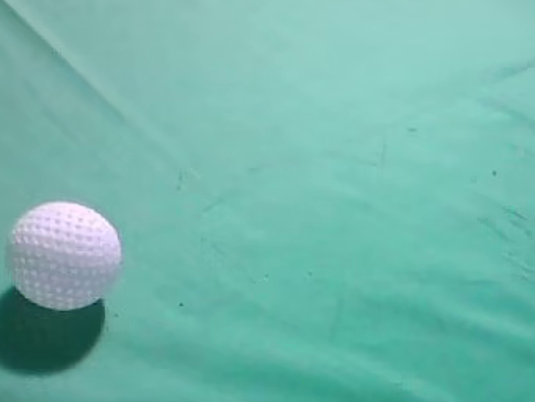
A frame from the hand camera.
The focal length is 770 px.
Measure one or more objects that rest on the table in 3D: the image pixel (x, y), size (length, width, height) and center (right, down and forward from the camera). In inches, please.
white golf ball: [61, 256], [1.4, 1.2, 1.5], [-2.9, 1.1, 11.5] in

